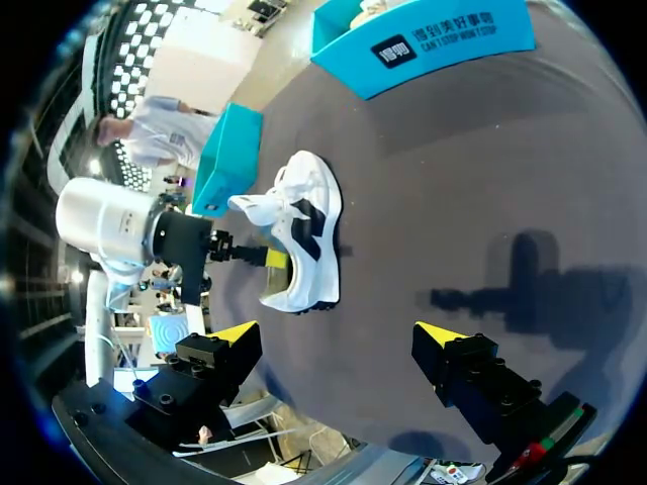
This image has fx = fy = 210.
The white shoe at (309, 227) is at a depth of 329 millimetres.
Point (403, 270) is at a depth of 276 millimetres.
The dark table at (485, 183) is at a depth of 203 millimetres.
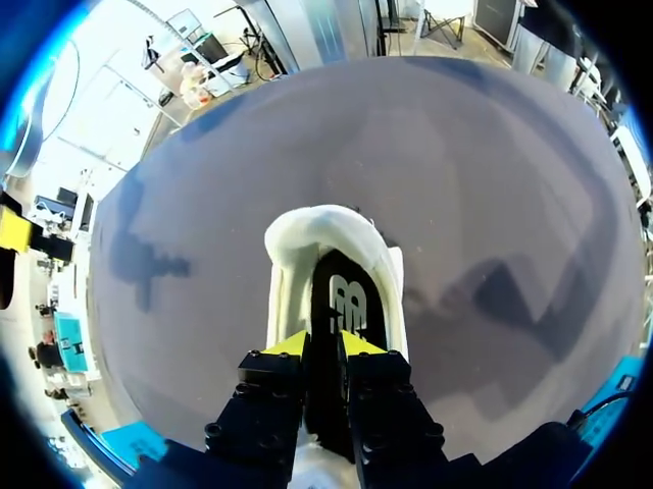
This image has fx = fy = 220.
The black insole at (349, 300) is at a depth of 136 millimetres.
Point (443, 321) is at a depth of 165 millimetres.
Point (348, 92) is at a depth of 232 millimetres.
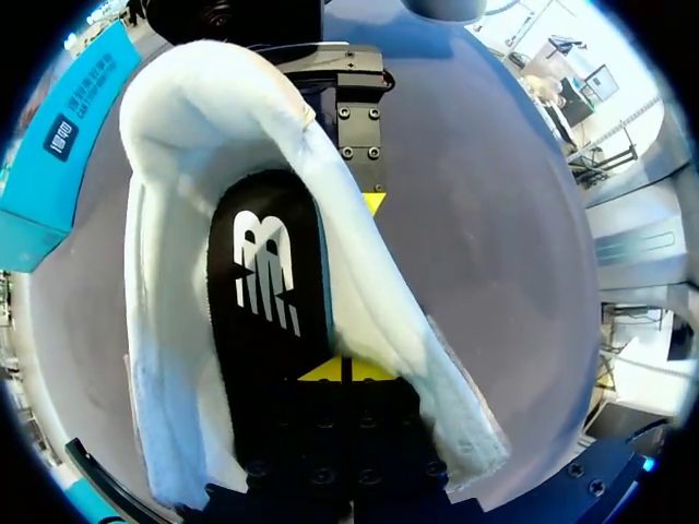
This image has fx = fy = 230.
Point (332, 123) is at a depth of 151 millimetres.
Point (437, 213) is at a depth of 151 millimetres.
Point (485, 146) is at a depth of 165 millimetres.
